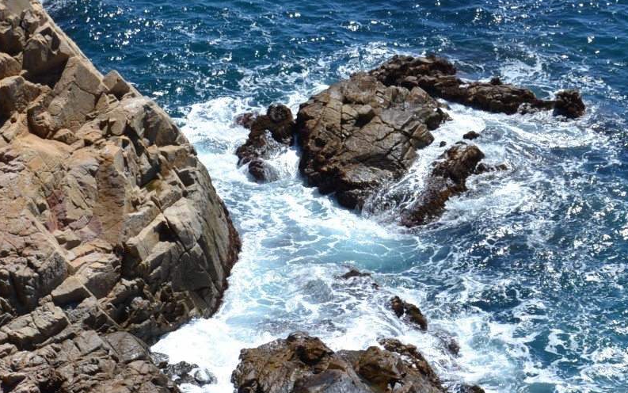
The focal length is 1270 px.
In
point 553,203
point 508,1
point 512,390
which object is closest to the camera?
point 512,390

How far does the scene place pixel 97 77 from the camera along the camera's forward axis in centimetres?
5288

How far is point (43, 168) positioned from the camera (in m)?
48.8

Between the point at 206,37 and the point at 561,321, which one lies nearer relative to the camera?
the point at 561,321

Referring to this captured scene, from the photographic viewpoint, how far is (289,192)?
2353 inches

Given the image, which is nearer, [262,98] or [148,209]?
[148,209]

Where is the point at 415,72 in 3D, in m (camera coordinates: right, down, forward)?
(5.10, -6.22, 63.77)

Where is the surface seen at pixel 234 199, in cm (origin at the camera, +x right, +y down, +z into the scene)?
(-371, 13, 5924)

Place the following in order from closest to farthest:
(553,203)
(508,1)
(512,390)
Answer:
(512,390), (553,203), (508,1)

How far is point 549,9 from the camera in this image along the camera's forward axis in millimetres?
70327

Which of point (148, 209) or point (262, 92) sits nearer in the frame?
point (148, 209)

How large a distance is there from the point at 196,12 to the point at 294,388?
95.3ft

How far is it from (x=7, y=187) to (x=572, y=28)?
3445 cm

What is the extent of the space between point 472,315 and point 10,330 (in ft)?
61.6

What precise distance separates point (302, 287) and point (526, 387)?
10.7 metres

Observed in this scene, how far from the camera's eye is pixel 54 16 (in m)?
68.0

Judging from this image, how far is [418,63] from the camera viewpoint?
6382 centimetres

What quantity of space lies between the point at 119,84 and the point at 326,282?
39.7 ft

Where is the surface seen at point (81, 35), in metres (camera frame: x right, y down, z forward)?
(-12.28, -8.51, 67.48)

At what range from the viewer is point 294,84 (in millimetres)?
64955

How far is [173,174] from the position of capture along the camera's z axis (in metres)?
52.4

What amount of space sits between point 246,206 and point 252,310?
715 cm

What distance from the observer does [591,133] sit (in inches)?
2447
